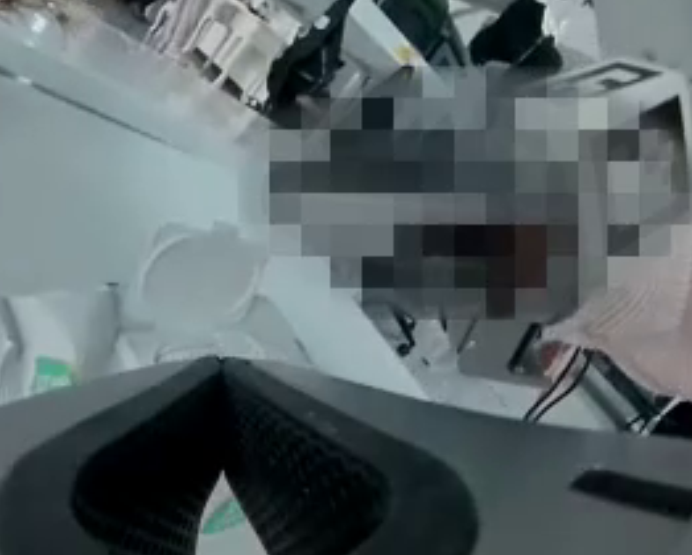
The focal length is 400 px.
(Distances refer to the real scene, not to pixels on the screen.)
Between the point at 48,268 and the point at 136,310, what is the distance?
69 millimetres

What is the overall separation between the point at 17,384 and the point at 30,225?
13.2 centimetres

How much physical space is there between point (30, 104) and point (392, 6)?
35.05 inches

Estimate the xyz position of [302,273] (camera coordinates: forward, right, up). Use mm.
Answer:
(478, -50, 4)

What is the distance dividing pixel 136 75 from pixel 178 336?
723 mm

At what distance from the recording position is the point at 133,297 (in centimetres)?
19.5

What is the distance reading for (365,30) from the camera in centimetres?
71.5

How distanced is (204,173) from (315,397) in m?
0.47

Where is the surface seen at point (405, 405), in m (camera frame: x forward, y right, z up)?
(0.097, 0.014, -0.029)

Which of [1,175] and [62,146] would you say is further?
[62,146]

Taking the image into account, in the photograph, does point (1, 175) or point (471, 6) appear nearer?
point (1, 175)

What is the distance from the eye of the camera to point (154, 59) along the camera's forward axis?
0.87 metres

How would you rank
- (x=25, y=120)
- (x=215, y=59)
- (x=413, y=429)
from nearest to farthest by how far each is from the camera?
(x=413, y=429) < (x=25, y=120) < (x=215, y=59)

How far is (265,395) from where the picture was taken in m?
0.10

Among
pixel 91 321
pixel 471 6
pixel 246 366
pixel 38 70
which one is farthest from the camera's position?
pixel 471 6

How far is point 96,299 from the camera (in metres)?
0.17

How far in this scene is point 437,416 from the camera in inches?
3.58

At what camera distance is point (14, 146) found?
0.763 feet

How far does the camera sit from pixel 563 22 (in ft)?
10.24

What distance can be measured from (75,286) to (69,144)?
19.0cm

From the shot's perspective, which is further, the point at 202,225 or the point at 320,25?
the point at 320,25

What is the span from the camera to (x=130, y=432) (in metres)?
0.07

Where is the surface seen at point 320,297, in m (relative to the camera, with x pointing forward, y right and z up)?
(0.464, -0.027, -0.023)
